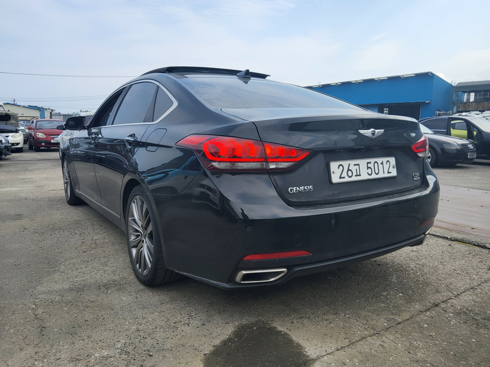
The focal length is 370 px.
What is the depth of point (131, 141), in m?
2.25
